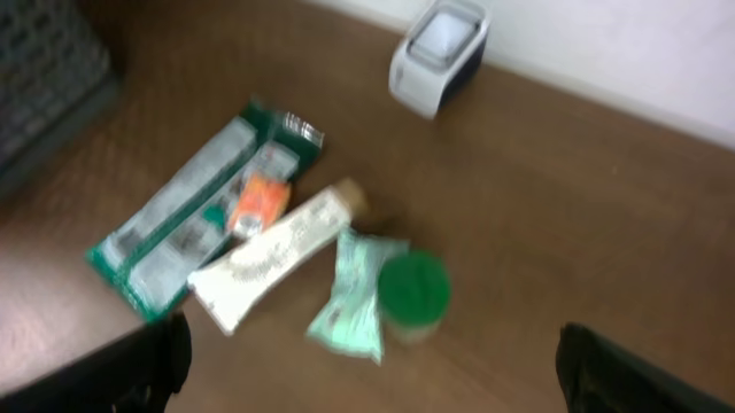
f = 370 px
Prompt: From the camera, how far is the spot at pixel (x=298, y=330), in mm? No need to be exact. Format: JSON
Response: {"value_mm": 404}

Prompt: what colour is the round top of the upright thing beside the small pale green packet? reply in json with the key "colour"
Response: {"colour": "green"}

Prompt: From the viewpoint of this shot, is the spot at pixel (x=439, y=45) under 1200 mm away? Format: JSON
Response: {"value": true}

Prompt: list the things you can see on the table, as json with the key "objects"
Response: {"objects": ["long packet with dark edges", "small orange item", "white tube-like item with a tan end", "small pale packet", "upright item with a round top", "white and dark boxy device", "dark grey object in the corner"]}

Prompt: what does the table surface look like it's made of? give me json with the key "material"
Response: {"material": "wood or wood-look laminate"}

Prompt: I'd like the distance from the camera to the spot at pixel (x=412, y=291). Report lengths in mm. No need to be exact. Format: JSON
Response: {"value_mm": 328}

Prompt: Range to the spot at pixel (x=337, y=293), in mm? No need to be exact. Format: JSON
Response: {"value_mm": 397}

